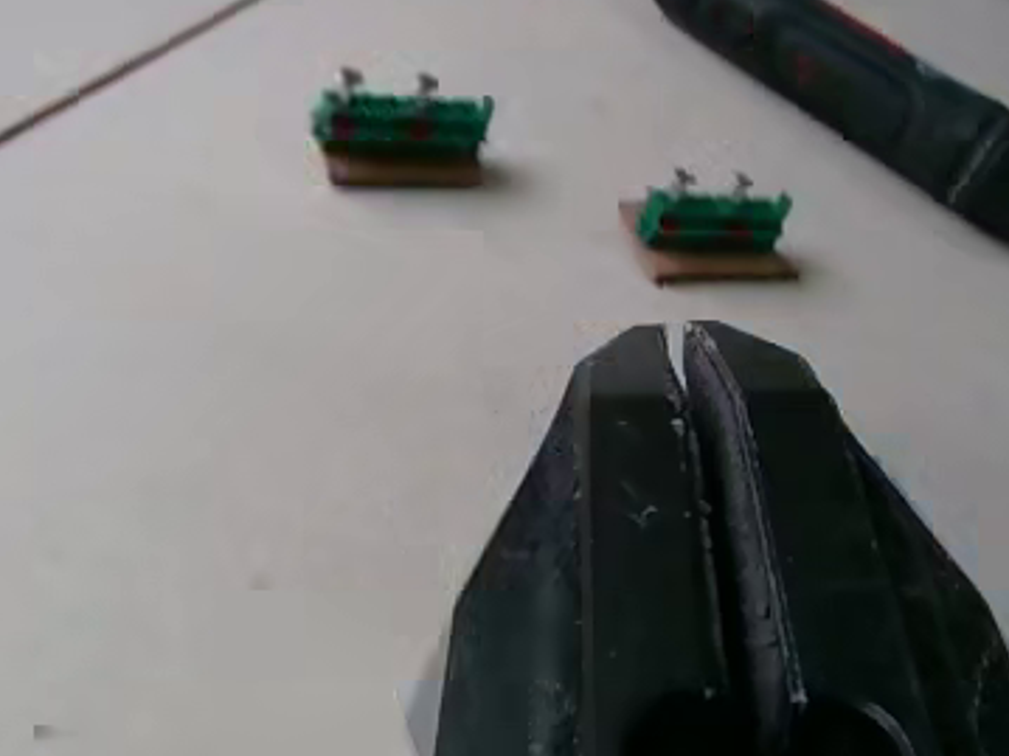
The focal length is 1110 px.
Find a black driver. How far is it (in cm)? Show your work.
Pixel: (869, 125)
Endpoints: (914, 184), (970, 90)
Size in the image = √((970 − 914)² + (184 − 90)²) = 109 px
Actual size ≈ 3.7 cm
Distance from the camera = focal length × actual size ÷ size in the image = 1110 × 3.7 ÷ 109 = 37.7 cm
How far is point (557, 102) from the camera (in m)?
0.356
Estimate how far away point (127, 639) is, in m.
0.184
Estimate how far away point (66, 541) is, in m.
0.192
